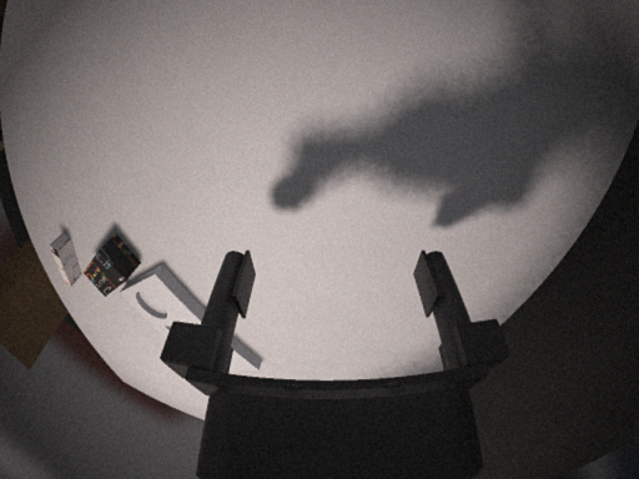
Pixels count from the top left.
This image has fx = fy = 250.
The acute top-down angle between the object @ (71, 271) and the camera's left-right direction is 65°.
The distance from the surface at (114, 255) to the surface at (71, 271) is 15.8 cm.
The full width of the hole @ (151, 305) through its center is 4.5 cm.
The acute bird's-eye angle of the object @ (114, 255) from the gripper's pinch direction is 30°.
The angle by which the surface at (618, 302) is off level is 90°.
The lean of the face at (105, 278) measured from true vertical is 90°.
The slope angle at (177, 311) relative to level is 0°.
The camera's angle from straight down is 35°.
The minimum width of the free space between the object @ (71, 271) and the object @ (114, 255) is 5.5 cm.
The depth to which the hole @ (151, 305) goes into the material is 0.8 cm.
